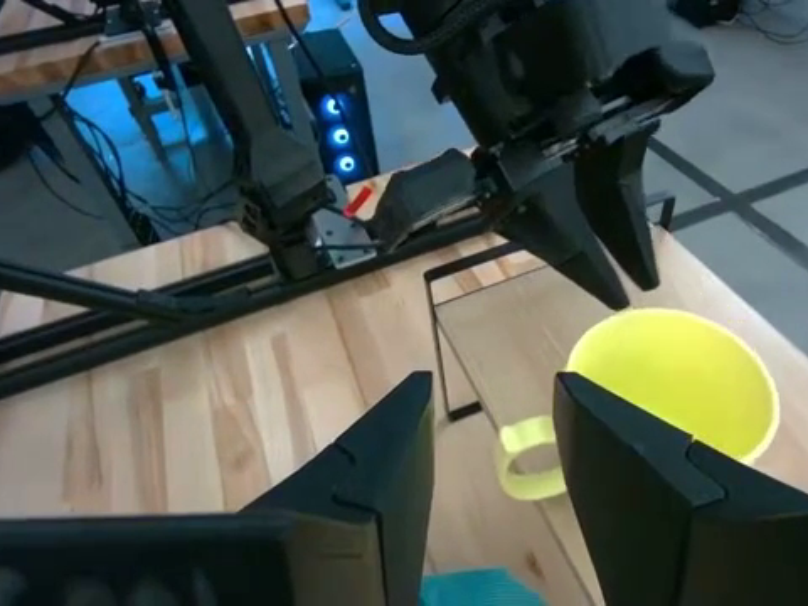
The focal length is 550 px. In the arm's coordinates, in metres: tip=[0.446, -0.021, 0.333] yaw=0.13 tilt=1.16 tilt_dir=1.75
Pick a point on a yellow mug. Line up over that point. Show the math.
Yellow mug: pixel (662, 356)
Spot straight below the gripper: below the picture
Offset right in the picture ~ 0.076 m
Offset up in the picture ~ 0.103 m
Picture right, in the arm's axes = (cos(yaw), sin(yaw)) = (cos(0.13), sin(0.13)) = (0.992, 0.130)
Picture up, in the arm's axes = (-sin(yaw), cos(yaw)) = (-0.130, 0.992)
Move = offset right * picture right + offset up * picture up = 0.076 * (0.992, 0.130) + 0.103 * (-0.130, 0.992) = (0.062, 0.112) m
New position = tip + move = (0.446, -0.021) + (0.062, 0.112) = (0.508, 0.091) m
Distance to move = sqrt(0.062**2 + 0.112**2) = 0.128 m
Lined up to begin with (within 0.02 m)? 0.128 >= 0.02, so no
